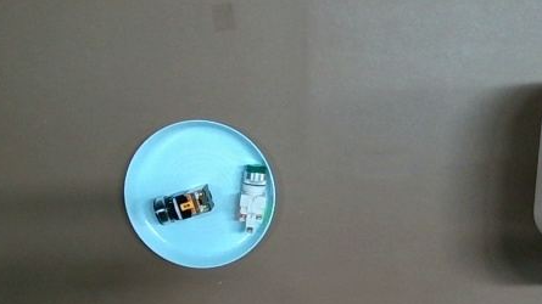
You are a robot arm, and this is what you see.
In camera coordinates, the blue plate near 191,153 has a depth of 58.3 centimeters.
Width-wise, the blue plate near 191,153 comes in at 18.6 centimeters.
